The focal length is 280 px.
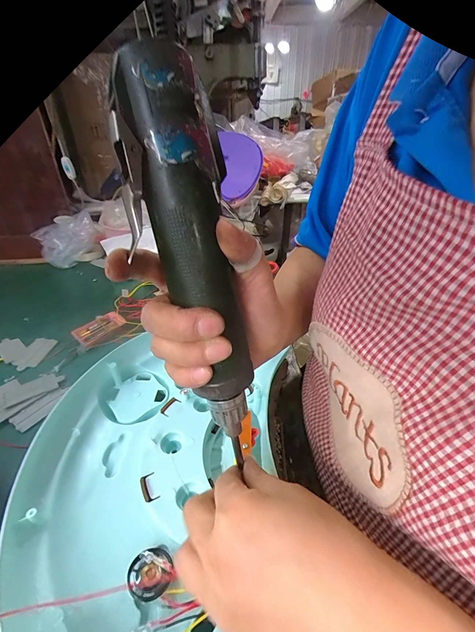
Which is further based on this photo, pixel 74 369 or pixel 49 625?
pixel 74 369

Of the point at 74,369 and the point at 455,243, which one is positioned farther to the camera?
the point at 74,369

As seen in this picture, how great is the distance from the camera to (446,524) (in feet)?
0.40

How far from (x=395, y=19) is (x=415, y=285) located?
0.18 meters

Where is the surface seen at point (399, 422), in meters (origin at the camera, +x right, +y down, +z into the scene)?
(0.084, 0.055, 0.147)

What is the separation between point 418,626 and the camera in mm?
109

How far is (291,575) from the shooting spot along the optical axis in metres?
0.13

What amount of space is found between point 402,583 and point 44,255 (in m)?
0.85

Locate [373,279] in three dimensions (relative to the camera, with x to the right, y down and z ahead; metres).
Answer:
(0.076, -0.020, 0.159)

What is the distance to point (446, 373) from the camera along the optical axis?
0.13 meters

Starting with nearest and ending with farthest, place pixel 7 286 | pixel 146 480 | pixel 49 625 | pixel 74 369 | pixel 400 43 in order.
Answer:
pixel 49 625 → pixel 400 43 → pixel 146 480 → pixel 74 369 → pixel 7 286

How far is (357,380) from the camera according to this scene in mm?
182

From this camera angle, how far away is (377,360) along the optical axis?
158 millimetres

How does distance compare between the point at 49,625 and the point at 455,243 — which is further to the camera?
the point at 49,625

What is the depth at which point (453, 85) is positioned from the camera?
14.0cm

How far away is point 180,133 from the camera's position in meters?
0.14

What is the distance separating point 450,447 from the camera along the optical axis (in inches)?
4.70

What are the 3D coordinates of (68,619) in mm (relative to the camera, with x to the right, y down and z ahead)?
(-97, 174, 161)

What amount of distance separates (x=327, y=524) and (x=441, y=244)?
146 mm

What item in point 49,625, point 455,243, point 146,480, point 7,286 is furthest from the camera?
point 7,286

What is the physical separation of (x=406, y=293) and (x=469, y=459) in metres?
0.07

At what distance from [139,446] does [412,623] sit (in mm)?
220
